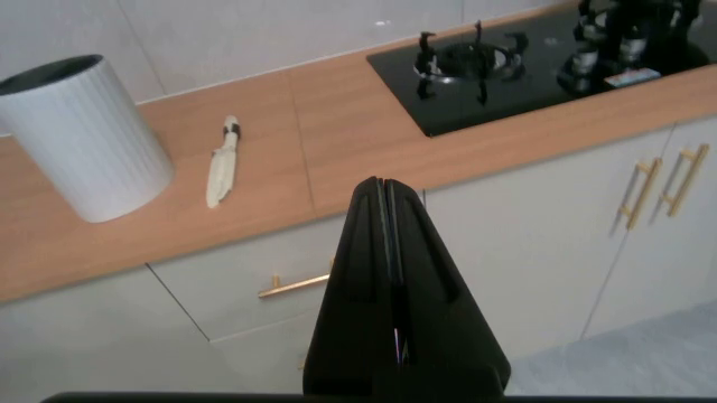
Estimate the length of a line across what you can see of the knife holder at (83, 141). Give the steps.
True size ≈ 22.6 cm
Edges: (38, 67), (128, 212)
Apparent size = √((128 - 38)² + (212 - 67)²) = 171 px
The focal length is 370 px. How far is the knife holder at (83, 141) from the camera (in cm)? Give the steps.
Depth = focal length × true size / apparent size = 370 × 22.6 / 171 = 48.9 cm
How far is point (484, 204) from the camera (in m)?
0.513
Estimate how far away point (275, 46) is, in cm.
85.3
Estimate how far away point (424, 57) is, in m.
0.734
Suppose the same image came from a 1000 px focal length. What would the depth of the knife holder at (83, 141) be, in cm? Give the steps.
Depth = focal length × true size / apparent size = 1000 × 22.6 / 171 = 132.2 cm
